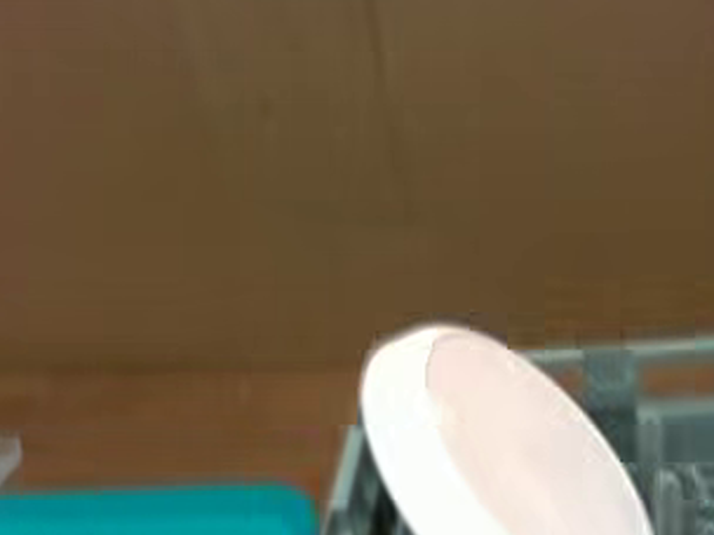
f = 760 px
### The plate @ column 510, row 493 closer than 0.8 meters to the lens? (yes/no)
yes

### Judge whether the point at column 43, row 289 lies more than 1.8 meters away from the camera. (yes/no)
no

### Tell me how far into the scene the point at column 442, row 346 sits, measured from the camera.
It's roughly 0.371 meters from the lens.

